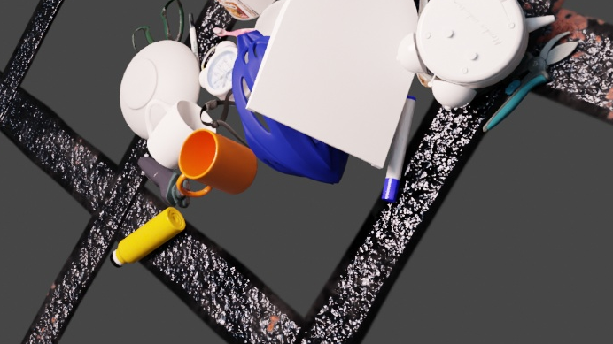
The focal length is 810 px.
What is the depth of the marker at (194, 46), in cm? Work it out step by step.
Edges: (190, 15), (200, 87)
True size across the line of sight ≈ 12.5 cm
Size in the image = √((200 − 190)² + (87 − 15)²) = 73 px
Depth = focal length × true size ÷ size in the image = 810 × 12.5 ÷ 73 = 138.7 cm
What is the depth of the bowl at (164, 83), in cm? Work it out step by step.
Edges: (121, 113), (197, 57)
True size across the line of sight ≈ 16.0 cm
Size in the image = √((197 − 121)² + (113 − 57)²) = 94 px
Depth = focal length × true size ÷ size in the image = 810 × 16.0 ÷ 94 = 137.9 cm
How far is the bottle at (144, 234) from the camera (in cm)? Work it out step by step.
Edges: (113, 262), (182, 214)
True size across the line of sight ≈ 13.8 cm
Size in the image = √((182 − 113)² + (262 − 214)²) = 84 px
Depth = focal length × true size ÷ size in the image = 810 × 13.8 ÷ 84 = 133.1 cm
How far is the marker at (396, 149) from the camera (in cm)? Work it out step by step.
Edges: (409, 96), (387, 202)
True size across the line of sight ≈ 14.3 cm
Size in the image = √((409 − 387)² + (202 − 96)²) = 108 px
Depth = focal length × true size ÷ size in the image = 810 × 14.3 ÷ 108 = 107.2 cm
